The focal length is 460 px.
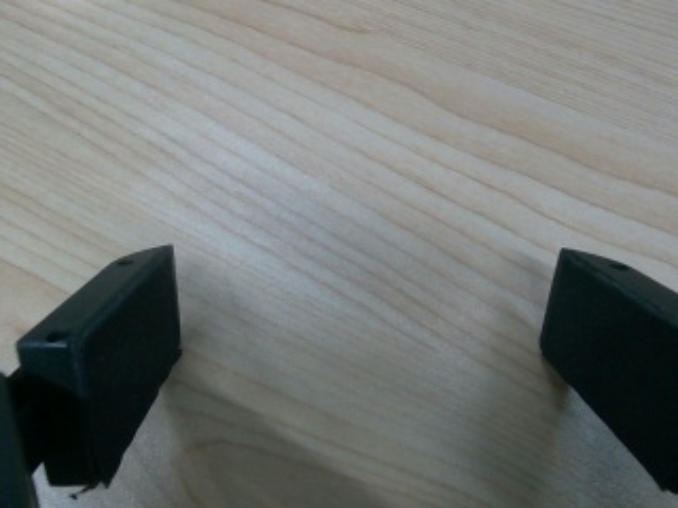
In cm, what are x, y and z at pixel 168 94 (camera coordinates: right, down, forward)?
(-5.1, -4.8, 13.5)

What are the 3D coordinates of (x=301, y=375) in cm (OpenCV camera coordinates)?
(-0.8, 2.6, 9.9)

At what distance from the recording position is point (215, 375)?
9.8cm

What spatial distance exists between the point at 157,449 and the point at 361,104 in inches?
4.10

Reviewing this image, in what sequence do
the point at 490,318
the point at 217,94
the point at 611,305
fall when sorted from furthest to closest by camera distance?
the point at 217,94
the point at 490,318
the point at 611,305

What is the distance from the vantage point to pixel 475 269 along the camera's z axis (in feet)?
0.368

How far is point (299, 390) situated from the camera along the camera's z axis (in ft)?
0.320

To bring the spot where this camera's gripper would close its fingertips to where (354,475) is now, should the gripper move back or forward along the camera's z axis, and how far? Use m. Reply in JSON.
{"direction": "back", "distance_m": 0.022}

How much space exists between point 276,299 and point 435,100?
7.7 centimetres

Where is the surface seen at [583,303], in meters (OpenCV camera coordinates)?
(0.042, 0.009, 0.081)

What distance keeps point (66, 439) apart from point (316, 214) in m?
0.075

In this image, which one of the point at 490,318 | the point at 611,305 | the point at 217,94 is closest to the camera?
the point at 611,305

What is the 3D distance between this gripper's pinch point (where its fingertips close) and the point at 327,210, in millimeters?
19

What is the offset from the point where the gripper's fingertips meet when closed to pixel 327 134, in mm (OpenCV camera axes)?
(-6, -40, 17)

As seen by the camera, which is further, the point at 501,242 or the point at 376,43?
the point at 376,43

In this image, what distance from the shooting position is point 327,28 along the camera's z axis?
5.94 inches

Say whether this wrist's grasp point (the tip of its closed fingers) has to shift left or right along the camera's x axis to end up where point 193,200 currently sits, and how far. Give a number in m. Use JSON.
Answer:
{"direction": "left", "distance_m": 0.041}

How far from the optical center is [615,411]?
2.90 inches

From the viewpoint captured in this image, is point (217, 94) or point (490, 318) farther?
point (217, 94)

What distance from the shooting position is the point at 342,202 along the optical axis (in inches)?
4.71

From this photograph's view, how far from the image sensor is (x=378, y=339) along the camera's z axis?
4.07 inches

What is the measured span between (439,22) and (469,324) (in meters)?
0.105

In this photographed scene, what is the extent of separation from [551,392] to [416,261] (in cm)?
4.0

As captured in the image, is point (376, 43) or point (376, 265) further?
point (376, 43)

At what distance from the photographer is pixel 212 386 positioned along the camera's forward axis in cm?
9.7

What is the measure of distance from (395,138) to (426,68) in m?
0.031

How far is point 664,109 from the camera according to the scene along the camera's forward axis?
5.49 inches
